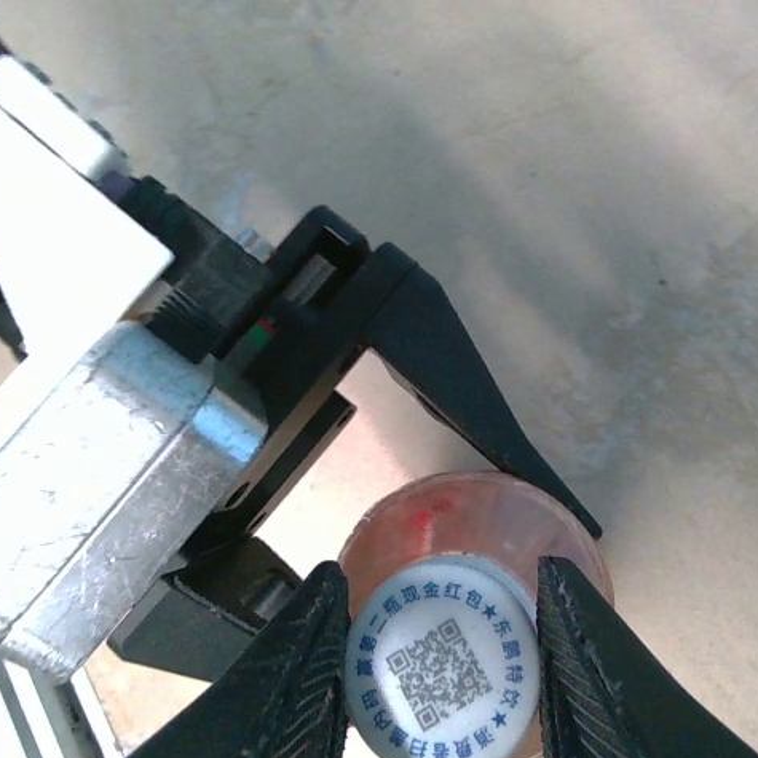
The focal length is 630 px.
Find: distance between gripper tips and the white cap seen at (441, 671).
13mm

